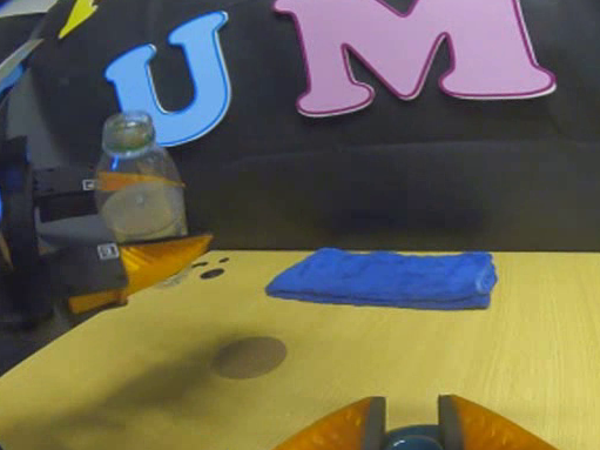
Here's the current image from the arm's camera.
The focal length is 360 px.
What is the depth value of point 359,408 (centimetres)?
Roughly 11.8 cm
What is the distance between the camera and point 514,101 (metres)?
Roughly 0.403 m
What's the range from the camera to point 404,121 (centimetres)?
Roughly 50.0 cm
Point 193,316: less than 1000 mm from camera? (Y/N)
Y
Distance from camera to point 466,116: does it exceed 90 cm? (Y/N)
N
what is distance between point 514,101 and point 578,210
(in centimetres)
Roughly 22.7 cm
